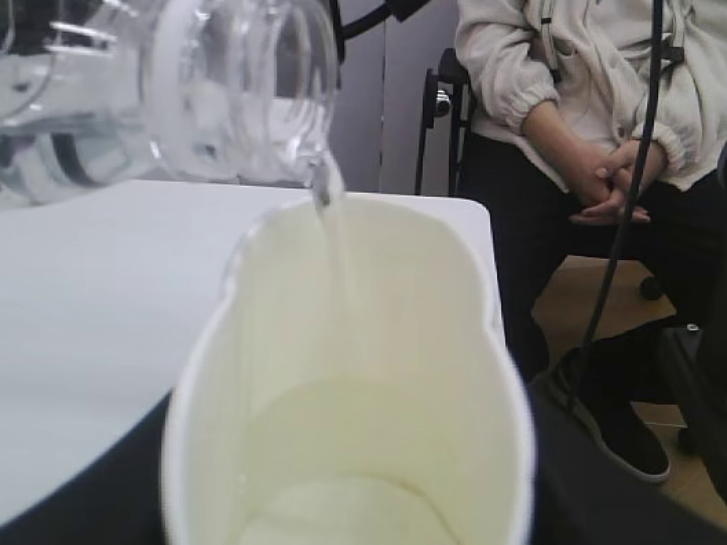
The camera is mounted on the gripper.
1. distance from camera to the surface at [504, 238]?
48.7 in
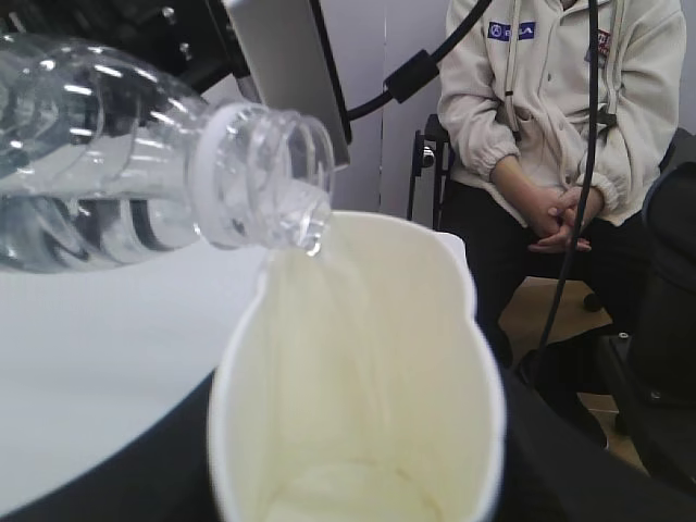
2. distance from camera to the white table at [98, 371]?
17.8 in
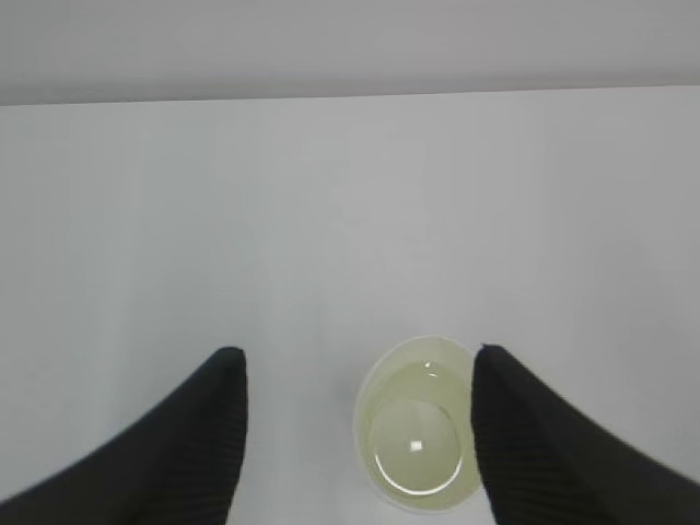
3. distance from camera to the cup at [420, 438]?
12.4 in
